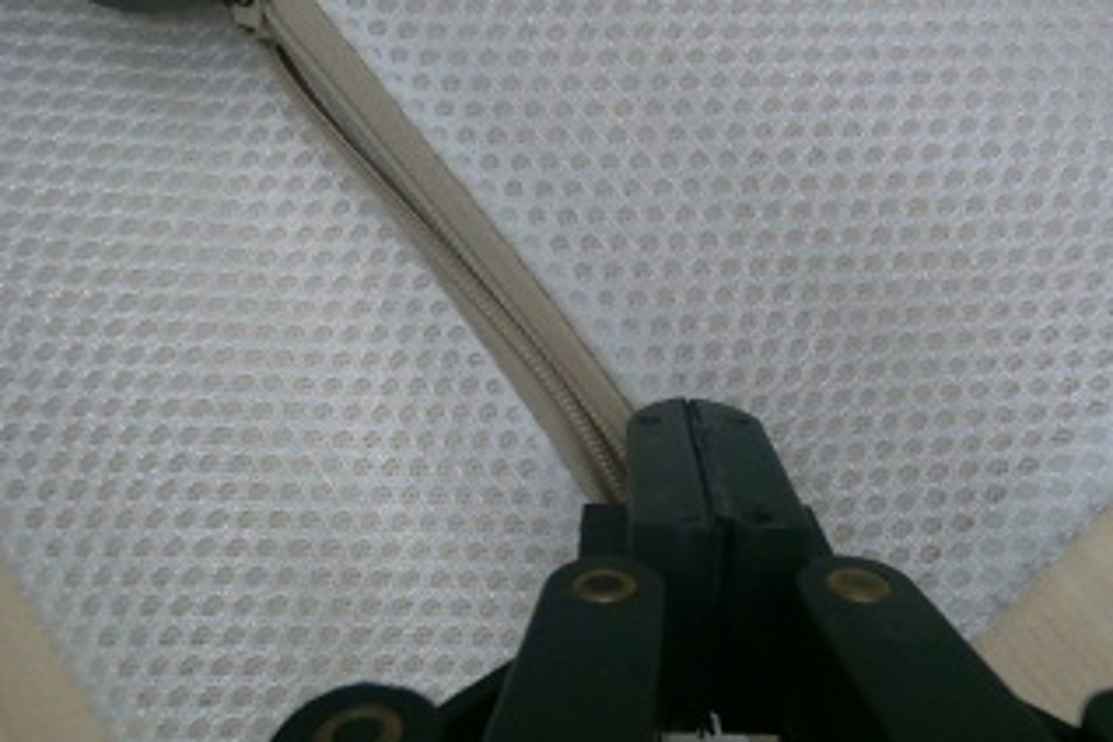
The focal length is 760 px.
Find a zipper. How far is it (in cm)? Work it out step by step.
Position in the image: (568, 393)
Edge pixels: (425, 252), (481, 211)
Apparent size = √((481 - 425)² + (252 - 211)²) = 69 px
Physical size ≈ 1.1 cm
Depth = focal length × physical size / apparent size = 760 × 1.1 / 69 = 12.1 cm
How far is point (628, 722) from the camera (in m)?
0.053
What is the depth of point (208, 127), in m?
0.122
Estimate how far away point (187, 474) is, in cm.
11.2
